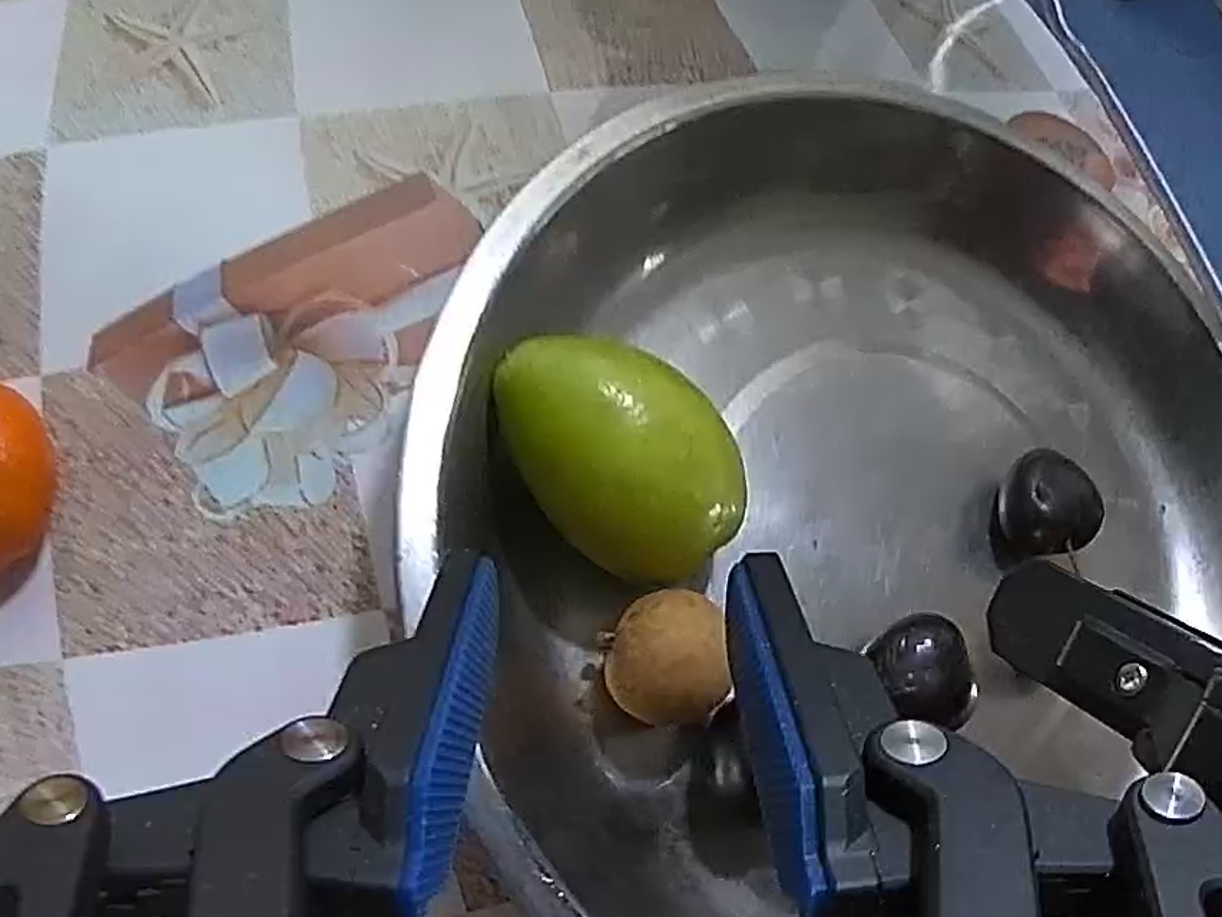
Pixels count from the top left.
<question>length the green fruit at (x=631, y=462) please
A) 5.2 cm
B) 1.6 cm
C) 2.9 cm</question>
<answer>A</answer>
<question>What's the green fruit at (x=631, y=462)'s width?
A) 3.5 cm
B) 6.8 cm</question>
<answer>A</answer>
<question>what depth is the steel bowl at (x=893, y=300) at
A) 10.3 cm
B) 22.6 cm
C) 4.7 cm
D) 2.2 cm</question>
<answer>B</answer>
